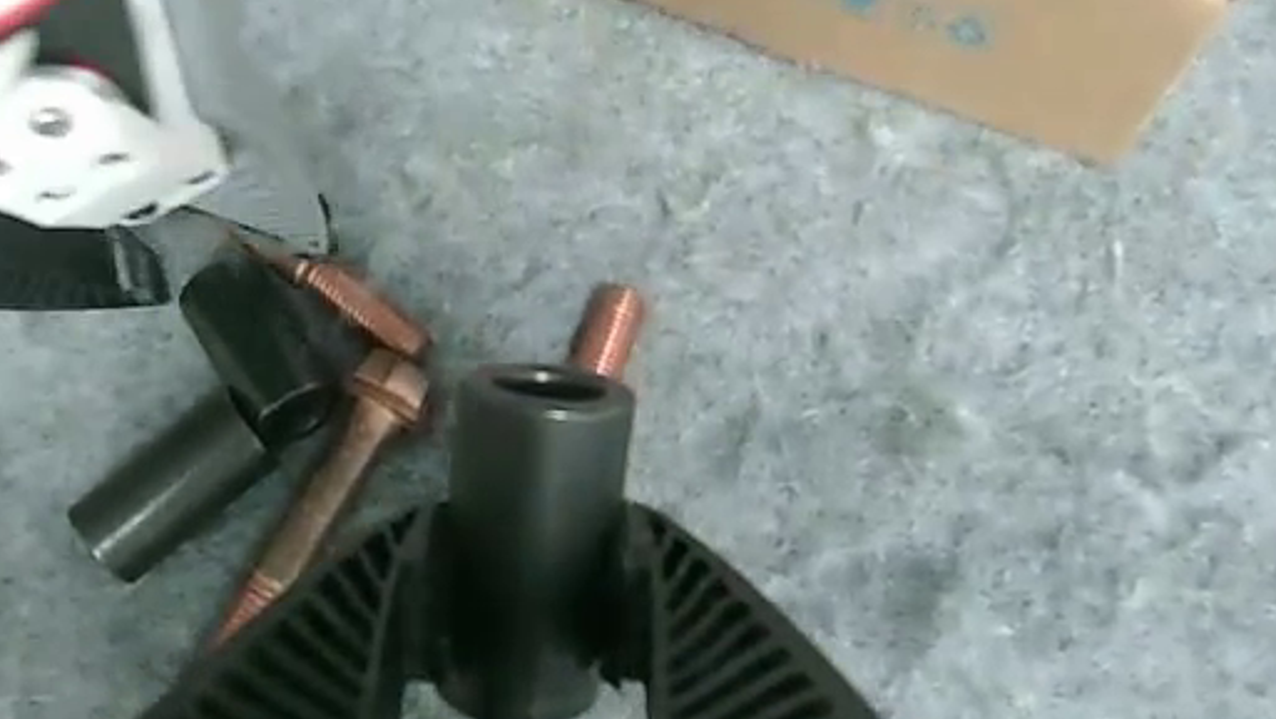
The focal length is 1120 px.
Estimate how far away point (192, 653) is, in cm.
19.9
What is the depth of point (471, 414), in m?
0.118
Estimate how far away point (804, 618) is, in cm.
19.4
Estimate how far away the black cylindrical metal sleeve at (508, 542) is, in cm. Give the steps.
Actual span: about 2.0 cm
Edges: (431, 530), (615, 559)
Apparent span = sqrt((615 - 431)^2 + (559 - 530)^2) = 186 px
Distance from the camera = focal length * actual span / apparent span = 1120 * 2.0 / 186 = 12.0 cm
